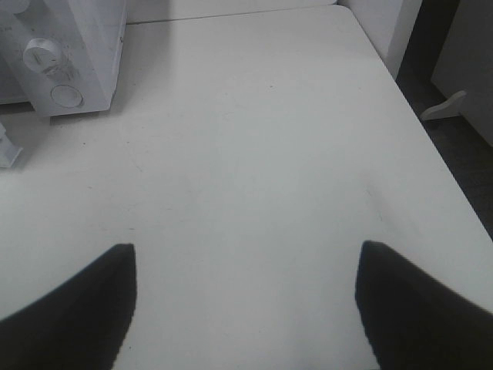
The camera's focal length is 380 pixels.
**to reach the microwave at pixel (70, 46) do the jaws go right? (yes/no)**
No.

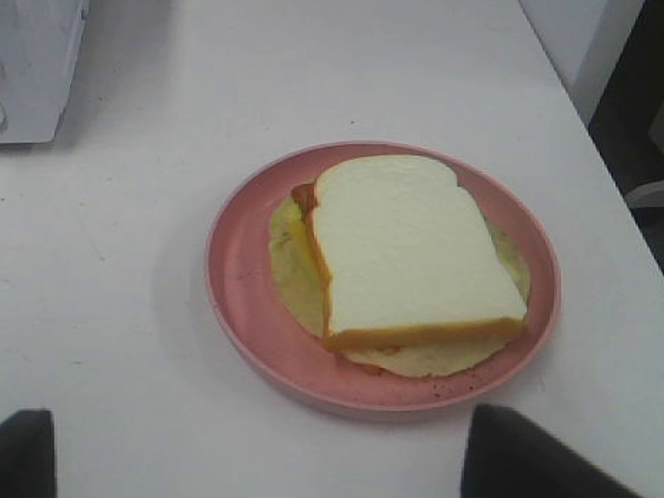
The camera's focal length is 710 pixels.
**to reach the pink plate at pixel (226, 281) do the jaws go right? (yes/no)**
No.

